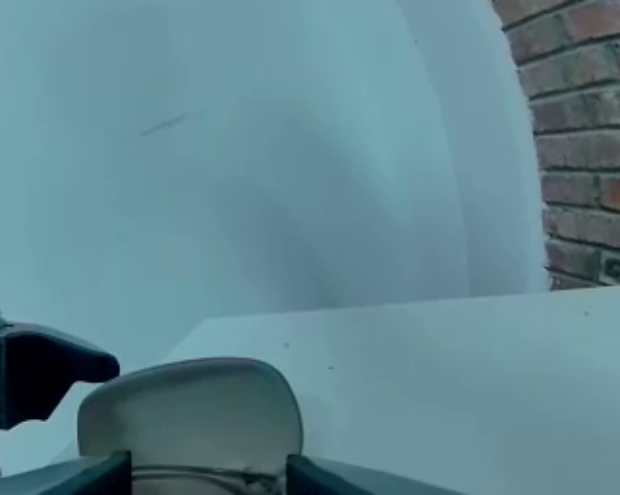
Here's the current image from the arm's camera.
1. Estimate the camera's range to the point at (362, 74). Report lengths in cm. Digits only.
52
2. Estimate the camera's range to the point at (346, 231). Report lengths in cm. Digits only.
56
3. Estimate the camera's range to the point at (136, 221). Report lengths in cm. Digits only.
42
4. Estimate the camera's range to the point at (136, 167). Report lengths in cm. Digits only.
42
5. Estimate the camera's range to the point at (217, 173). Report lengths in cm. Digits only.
47
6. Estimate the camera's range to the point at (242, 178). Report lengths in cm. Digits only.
48
